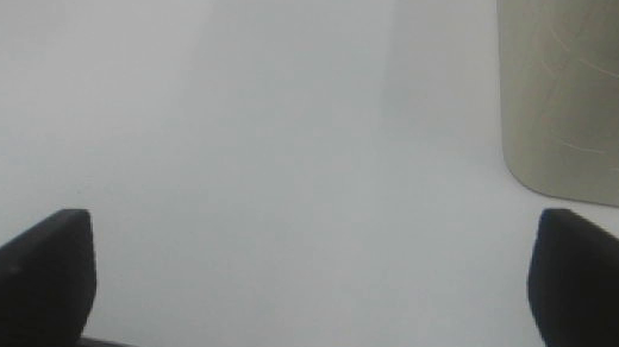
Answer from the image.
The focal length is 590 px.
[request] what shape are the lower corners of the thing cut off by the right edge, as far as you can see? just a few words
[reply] rounded lower left corner
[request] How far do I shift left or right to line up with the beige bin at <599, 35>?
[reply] It comes to 14.2 centimetres right.
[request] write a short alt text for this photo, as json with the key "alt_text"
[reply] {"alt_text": "a plain pale grey surface seen between two dark gripper fingers, with part of a beige object at the upper right"}
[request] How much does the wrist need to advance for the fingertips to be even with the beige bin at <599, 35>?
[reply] Close to 17.7 centimetres.
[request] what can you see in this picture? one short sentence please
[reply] there's a pale grey surface, part of a smooth beige object, two dark gripper fingers and a thin dark strip at the bottom left.
